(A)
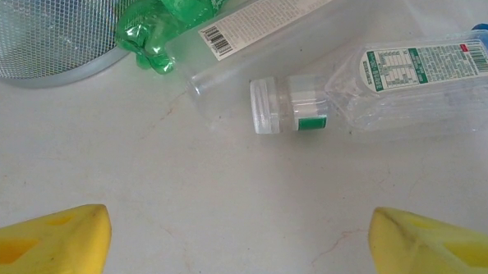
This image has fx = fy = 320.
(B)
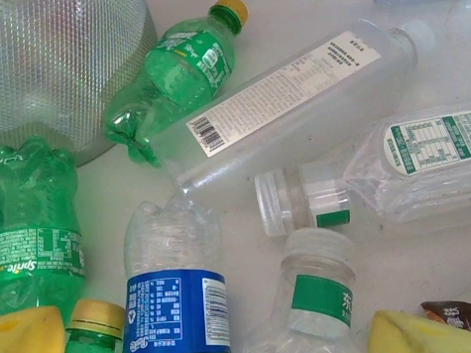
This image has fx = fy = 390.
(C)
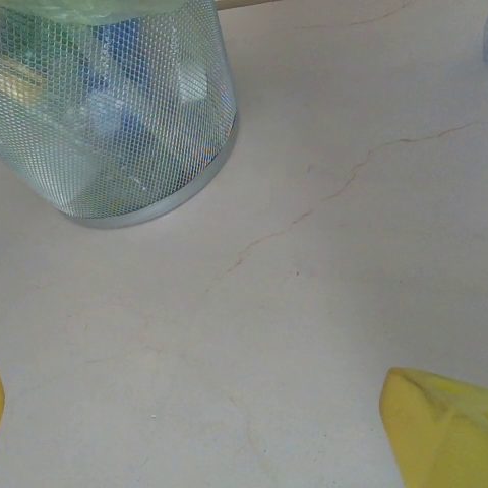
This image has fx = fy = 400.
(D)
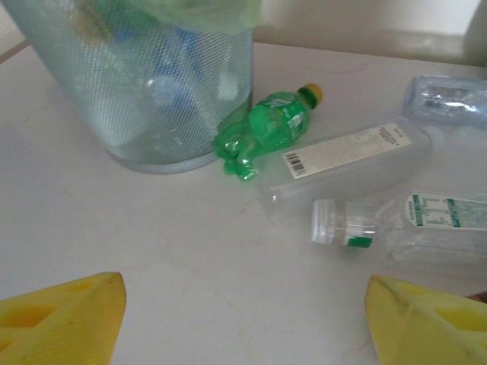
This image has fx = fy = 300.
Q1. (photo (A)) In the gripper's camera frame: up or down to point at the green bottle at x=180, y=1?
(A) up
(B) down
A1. A

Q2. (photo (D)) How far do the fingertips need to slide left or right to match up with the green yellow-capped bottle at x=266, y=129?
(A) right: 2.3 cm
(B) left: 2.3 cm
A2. A

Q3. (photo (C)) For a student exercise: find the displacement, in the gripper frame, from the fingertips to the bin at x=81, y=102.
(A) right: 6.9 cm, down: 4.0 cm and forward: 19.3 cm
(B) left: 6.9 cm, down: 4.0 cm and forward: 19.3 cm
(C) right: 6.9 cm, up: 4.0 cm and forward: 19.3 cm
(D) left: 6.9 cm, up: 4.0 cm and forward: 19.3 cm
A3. D

